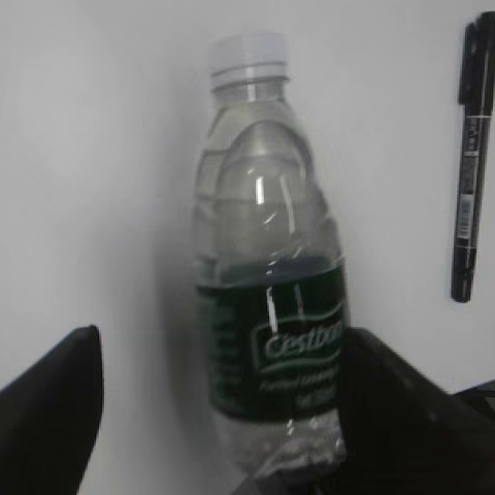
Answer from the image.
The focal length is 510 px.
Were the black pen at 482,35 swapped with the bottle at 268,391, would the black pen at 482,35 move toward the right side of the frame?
no
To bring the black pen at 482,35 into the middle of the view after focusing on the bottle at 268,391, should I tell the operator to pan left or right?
right
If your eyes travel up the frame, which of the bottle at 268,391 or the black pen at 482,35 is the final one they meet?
the black pen
